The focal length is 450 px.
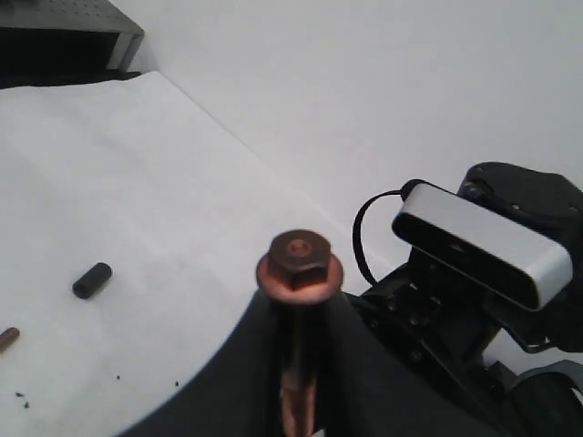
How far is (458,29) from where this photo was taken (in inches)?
25.17

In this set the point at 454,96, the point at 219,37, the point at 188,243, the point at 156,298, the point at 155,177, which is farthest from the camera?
the point at 219,37

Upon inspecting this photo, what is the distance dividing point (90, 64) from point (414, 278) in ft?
2.221

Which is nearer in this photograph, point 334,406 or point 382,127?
point 334,406

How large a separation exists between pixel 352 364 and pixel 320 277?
0.021m

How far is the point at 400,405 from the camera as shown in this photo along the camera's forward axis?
6.7 centimetres

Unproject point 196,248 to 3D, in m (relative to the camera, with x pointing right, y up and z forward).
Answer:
(-0.114, -0.059, 0.535)

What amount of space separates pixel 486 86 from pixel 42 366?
0.631 metres

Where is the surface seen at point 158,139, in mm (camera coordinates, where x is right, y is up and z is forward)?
(-198, 87, 666)

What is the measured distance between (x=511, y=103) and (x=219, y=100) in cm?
47.3

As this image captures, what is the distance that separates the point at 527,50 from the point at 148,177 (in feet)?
1.764

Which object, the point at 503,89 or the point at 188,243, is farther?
the point at 503,89

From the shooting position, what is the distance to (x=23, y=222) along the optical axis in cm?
41.3

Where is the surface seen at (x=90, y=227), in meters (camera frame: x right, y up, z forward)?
(-0.204, -0.029, 0.458)

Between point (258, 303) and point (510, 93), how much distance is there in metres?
0.651

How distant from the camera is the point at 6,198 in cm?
42.2

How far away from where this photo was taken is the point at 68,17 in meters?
0.653

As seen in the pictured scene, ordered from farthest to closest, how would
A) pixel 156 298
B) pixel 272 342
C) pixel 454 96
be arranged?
pixel 454 96 → pixel 156 298 → pixel 272 342

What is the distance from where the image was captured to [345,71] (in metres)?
0.713

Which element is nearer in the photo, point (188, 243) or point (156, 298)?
point (156, 298)

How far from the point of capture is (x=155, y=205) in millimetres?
547

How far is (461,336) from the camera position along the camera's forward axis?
0.719ft

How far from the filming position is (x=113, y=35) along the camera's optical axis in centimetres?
73.2
